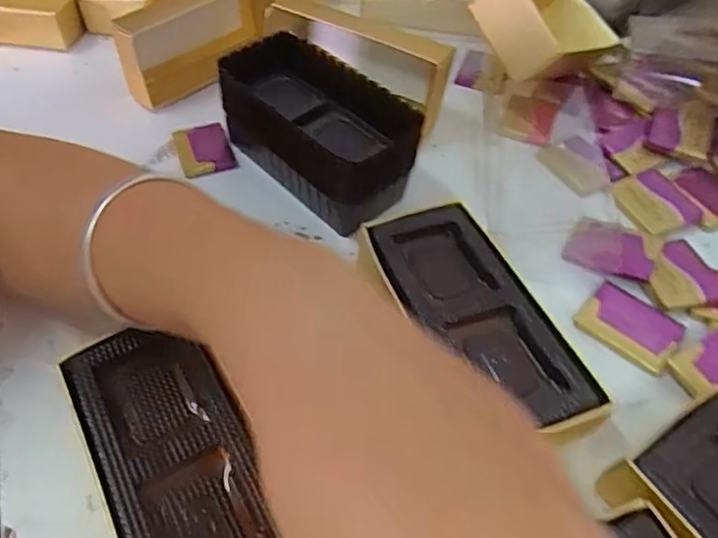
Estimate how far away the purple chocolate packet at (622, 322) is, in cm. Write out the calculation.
Edge pixels: (586, 300), (673, 353)
Actual size ≈ 4.8 cm
Apparent size = √((673 - 586)² + (353 - 300)²) = 102 px
Focal length ≈ 590 px
Distance = focal length · actual size / apparent size = 590 · 4.8 / 102 = 27.8 cm
